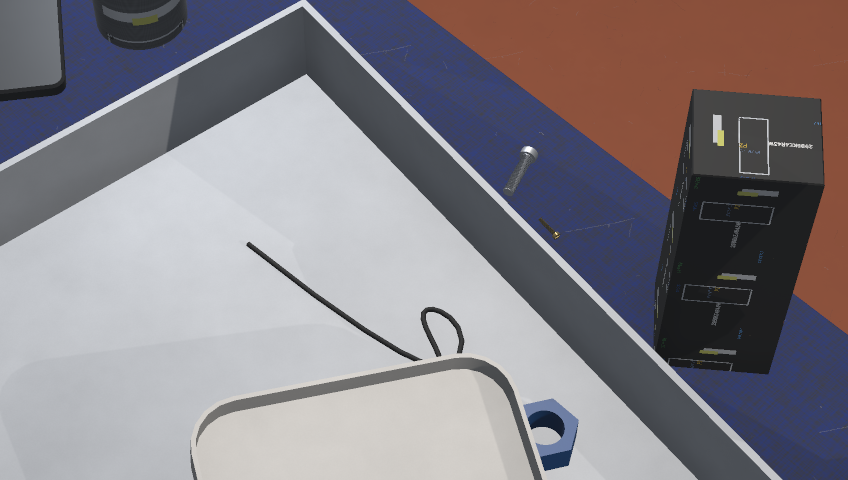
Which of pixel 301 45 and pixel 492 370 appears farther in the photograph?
pixel 301 45

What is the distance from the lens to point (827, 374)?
4.087ft

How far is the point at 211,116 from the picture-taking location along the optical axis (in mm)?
1349

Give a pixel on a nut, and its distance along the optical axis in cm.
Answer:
[558, 423], 120.5 cm

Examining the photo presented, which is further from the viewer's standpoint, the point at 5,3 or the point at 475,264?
the point at 5,3

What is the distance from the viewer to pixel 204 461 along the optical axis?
1.143m

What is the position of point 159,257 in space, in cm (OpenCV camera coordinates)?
(-17.9, 1.2, 129.1)

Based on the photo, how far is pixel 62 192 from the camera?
1298 millimetres

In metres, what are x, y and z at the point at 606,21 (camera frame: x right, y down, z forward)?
(0.247, -0.296, 2.584)

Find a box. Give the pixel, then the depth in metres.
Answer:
(737, 228), 1.120 metres

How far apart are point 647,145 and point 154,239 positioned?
1.257 m

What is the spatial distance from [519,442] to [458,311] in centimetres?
12.6

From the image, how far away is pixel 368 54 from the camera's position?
140.4 centimetres

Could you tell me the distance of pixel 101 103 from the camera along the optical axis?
4.506 ft

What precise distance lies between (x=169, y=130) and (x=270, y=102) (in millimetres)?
83

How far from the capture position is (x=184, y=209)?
131.5cm

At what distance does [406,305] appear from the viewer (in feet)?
4.167

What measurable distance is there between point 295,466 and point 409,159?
26.1 cm

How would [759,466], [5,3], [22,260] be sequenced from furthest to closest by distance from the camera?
[5,3] > [22,260] > [759,466]
